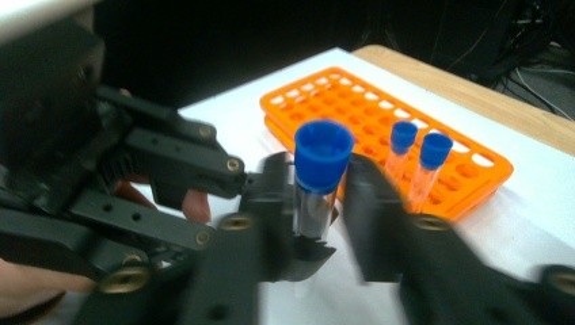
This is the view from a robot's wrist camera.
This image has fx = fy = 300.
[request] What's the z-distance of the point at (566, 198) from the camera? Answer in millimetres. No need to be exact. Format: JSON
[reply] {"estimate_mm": 273}
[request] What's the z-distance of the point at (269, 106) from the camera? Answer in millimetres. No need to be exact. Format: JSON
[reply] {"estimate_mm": 348}
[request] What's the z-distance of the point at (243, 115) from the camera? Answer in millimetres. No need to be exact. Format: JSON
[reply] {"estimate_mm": 419}
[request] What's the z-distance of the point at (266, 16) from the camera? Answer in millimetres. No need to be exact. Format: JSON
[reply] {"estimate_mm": 1088}
